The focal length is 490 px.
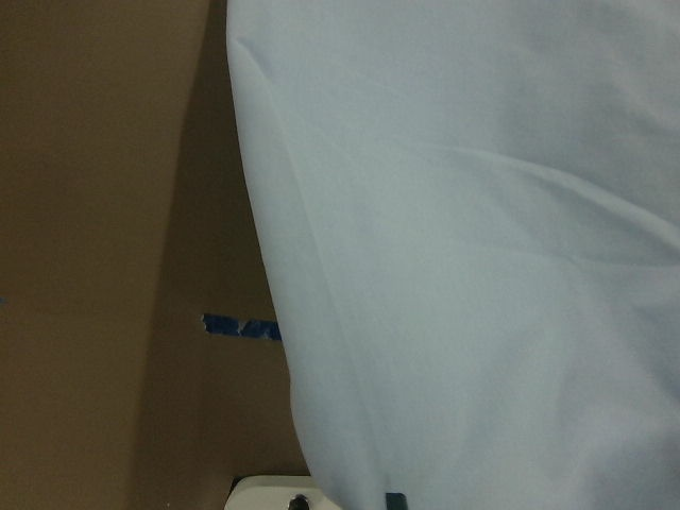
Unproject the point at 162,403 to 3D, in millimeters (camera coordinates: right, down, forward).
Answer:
(-92, 75, 254)

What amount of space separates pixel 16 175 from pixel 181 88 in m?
0.090

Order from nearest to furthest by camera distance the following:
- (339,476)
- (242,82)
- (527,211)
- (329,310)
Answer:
(339,476), (329,310), (242,82), (527,211)

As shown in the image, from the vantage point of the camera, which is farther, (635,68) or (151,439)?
(635,68)

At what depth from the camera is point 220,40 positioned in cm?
25.3

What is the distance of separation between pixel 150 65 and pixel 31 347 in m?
0.152

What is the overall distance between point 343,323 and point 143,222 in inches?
4.52

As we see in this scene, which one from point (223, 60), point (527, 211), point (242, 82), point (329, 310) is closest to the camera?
point (329, 310)

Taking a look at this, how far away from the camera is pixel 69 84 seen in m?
0.240

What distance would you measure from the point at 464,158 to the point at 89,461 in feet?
0.828

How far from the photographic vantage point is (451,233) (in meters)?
0.266

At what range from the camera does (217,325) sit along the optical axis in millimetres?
258

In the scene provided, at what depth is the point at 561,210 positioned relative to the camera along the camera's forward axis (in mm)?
285

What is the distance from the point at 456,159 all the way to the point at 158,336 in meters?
0.184

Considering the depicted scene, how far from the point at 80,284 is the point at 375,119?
17.2 centimetres

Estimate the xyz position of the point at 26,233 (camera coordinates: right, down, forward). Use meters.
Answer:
(-0.153, -0.012, 0.240)

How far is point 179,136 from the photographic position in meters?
0.251

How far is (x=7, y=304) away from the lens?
240 millimetres

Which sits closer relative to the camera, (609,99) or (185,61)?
(185,61)

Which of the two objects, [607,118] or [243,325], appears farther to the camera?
[607,118]

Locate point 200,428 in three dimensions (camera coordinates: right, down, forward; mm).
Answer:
(-73, 89, 259)

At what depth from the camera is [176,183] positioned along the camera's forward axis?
25.2 cm

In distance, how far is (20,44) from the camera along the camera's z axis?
0.772 feet
